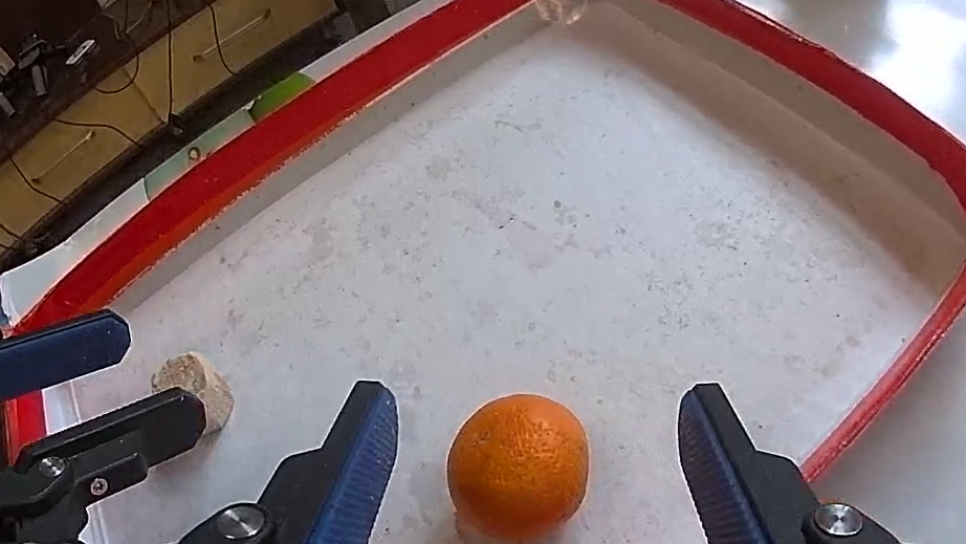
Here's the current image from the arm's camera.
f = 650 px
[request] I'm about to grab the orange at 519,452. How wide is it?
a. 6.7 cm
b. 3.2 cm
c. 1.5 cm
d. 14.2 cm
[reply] b.
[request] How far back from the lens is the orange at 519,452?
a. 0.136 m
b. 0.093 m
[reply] a.
